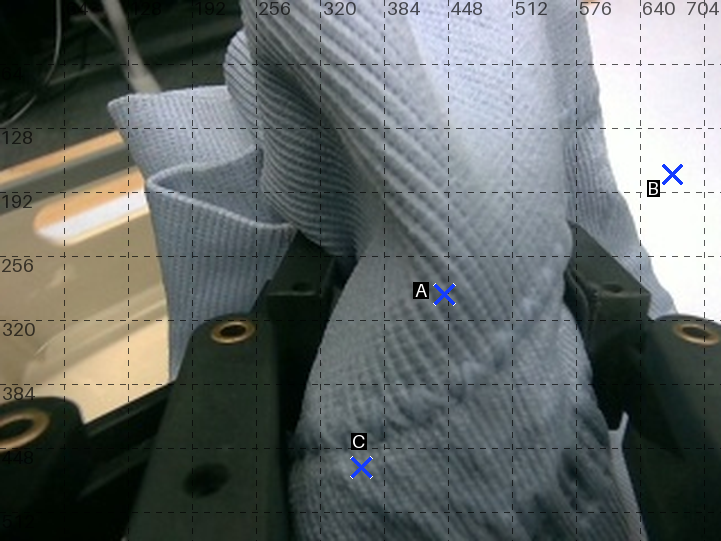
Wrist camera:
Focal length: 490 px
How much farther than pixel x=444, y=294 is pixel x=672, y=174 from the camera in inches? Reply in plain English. My estimate is 10.8 in.
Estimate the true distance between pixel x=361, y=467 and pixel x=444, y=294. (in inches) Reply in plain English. It's about 1.0 in.
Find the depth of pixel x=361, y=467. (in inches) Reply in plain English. Its depth is about 2.5 in.
